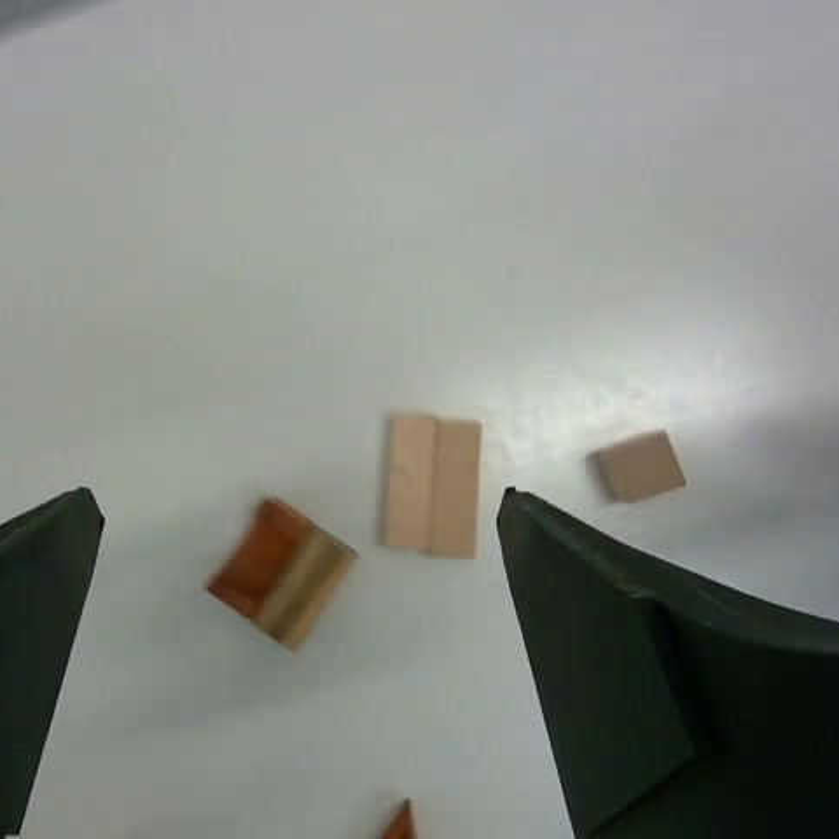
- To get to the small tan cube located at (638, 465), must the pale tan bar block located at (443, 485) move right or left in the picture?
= right
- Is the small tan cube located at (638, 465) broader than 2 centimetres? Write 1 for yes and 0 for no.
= 1
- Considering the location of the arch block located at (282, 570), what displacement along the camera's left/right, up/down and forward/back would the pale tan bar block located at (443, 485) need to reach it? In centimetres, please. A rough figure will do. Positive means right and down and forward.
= [-9, +5, -1]
